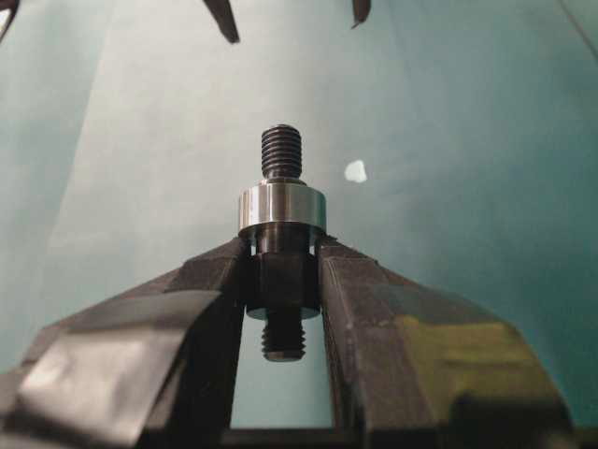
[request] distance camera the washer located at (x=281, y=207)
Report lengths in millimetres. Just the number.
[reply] 157
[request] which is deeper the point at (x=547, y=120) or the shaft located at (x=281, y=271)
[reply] point at (x=547, y=120)
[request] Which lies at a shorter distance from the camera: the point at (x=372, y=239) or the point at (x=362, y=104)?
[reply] point at (x=372, y=239)
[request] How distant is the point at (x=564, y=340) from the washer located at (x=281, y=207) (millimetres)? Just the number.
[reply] 148
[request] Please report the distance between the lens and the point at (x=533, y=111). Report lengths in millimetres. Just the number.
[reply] 324
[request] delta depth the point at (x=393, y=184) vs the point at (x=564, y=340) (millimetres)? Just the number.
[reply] 73
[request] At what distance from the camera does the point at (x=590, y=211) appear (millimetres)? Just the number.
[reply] 277
